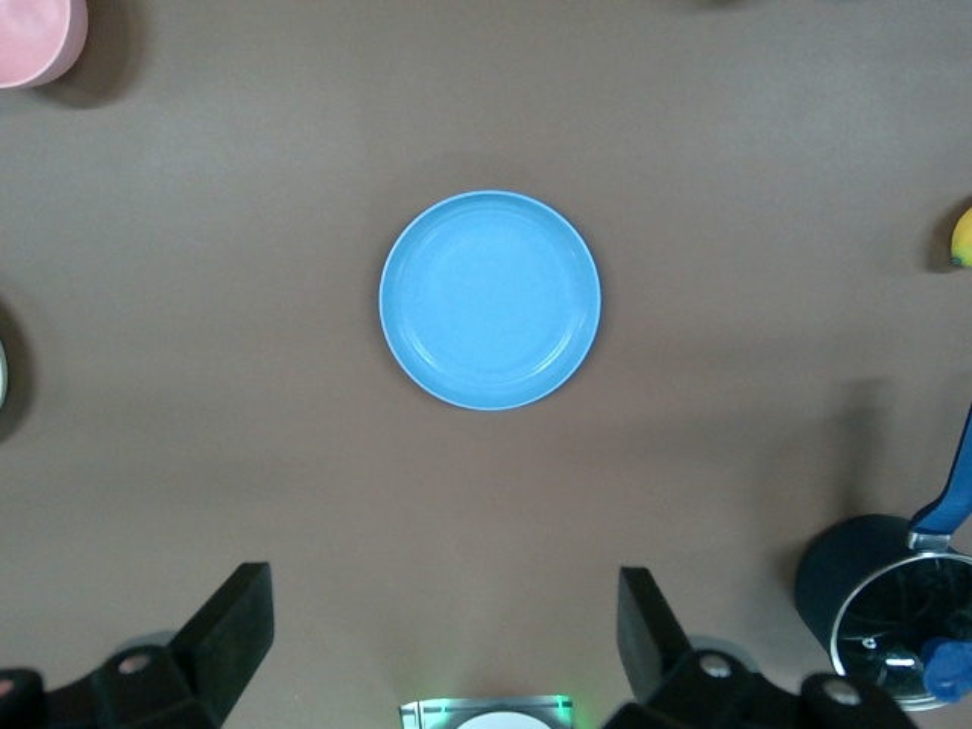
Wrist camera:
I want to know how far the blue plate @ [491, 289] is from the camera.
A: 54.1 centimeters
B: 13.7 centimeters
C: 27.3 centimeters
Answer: A
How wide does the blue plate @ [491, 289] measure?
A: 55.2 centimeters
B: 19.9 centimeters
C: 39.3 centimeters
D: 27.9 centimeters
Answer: B
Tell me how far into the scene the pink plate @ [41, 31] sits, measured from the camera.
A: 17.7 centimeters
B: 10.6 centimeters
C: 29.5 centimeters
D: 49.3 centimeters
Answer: D
